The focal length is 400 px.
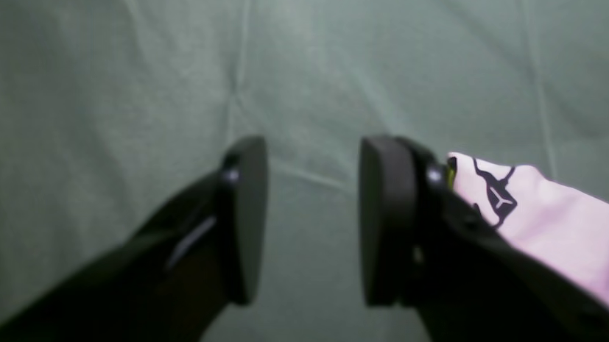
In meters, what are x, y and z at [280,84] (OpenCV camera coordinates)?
(-0.013, -0.049, 0.230)

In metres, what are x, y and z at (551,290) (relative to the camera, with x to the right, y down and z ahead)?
(0.039, 0.019, 0.061)

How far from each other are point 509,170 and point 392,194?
178 millimetres

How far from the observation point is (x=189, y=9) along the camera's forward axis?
22.8 centimetres

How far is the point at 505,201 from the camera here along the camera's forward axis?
22.4 centimetres

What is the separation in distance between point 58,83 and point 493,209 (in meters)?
0.230

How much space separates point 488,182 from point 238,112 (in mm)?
148

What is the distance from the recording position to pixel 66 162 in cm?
17.6

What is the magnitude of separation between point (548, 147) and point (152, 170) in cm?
27.3

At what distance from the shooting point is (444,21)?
0.993 ft

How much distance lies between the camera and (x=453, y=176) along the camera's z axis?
0.237 meters

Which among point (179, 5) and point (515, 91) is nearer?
point (179, 5)

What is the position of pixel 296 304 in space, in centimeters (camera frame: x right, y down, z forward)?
(-0.4, 6.3, 18.5)

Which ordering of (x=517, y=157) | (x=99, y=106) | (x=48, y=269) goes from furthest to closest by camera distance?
1. (x=517, y=157)
2. (x=99, y=106)
3. (x=48, y=269)

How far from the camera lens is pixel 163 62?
0.210 meters

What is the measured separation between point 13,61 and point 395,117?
7.85 inches

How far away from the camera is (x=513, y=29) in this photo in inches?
13.03

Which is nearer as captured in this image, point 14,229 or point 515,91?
point 14,229

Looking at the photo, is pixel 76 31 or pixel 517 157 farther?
pixel 517 157

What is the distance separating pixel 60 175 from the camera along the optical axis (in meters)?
0.173

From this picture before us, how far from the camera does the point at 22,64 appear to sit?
0.186 m

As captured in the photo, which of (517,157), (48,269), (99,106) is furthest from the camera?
(517,157)

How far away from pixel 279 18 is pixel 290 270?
152 millimetres
